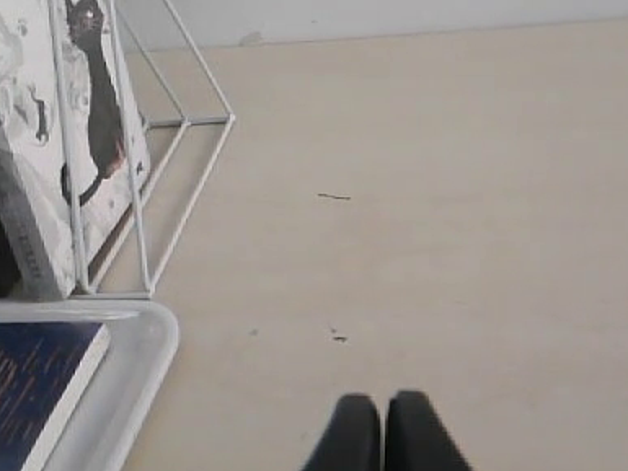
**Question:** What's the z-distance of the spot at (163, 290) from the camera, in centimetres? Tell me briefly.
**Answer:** The distance between the lens and the spot at (163, 290) is 44.3 cm.

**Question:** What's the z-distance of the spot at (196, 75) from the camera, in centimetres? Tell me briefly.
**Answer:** The distance between the lens and the spot at (196, 75) is 66.6 cm.

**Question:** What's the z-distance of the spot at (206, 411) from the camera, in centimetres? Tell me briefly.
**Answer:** The distance between the lens and the spot at (206, 411) is 36.6 cm.

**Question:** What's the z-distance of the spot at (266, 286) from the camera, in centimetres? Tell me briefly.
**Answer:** The distance between the lens and the spot at (266, 286) is 43.1 cm.

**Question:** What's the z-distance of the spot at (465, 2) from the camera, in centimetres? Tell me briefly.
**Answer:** The distance between the lens and the spot at (465, 2) is 63.5 cm.

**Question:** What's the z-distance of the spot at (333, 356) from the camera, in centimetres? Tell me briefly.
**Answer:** The distance between the lens and the spot at (333, 356) is 38.0 cm.

